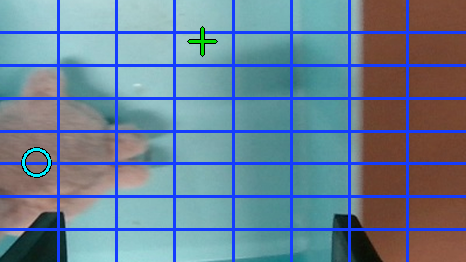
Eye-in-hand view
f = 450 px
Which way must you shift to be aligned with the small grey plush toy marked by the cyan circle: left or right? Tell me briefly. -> Left, that's it.
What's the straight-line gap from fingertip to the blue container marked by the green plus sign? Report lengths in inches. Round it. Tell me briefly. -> About 6 inches straight-line.
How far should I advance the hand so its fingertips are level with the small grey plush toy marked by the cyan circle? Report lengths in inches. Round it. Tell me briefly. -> I'd say 3 inches.
